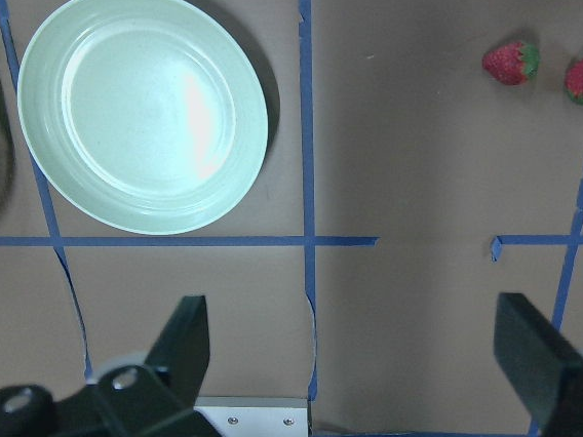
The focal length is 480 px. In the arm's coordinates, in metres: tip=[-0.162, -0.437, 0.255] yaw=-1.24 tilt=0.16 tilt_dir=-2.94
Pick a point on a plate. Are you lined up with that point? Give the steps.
Plate: pixel (142, 111)
Where the gripper would land: (342, 125)
Error right in the picture ≈ -0.165 m
Error up in the picture ≈ 0.016 m
Picture right, in the arm's axes = (cos(yaw), sin(yaw)) = (cos(-1.24), sin(-1.24)) = (0.325, -0.946)
Picture up, in the arm's axes = (-sin(yaw), cos(yaw)) = (0.946, 0.325)
Move = error right × picture right + error up × picture up = -0.165 × (0.325, -0.946) + 0.016 × (0.946, 0.325) = (-0.038, 0.161) m
New position = tip + move = (-0.162, -0.437) + (-0.038, 0.161) = (-0.200, -0.276) m
Distance to move = √((-0.038)² + 0.161²) = 0.165 m
Lined up (within 0.02 m)? 0.165 ≥ 0.02, so no
